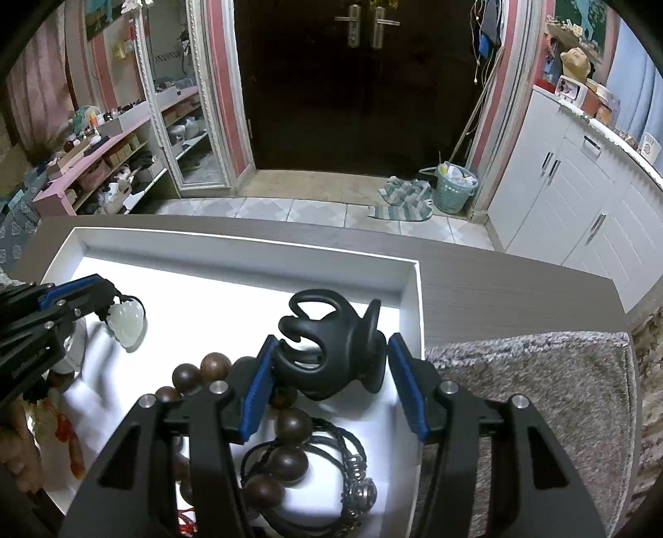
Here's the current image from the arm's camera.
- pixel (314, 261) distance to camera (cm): 16
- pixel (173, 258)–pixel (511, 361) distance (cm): 27
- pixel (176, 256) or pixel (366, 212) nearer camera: pixel (176, 256)
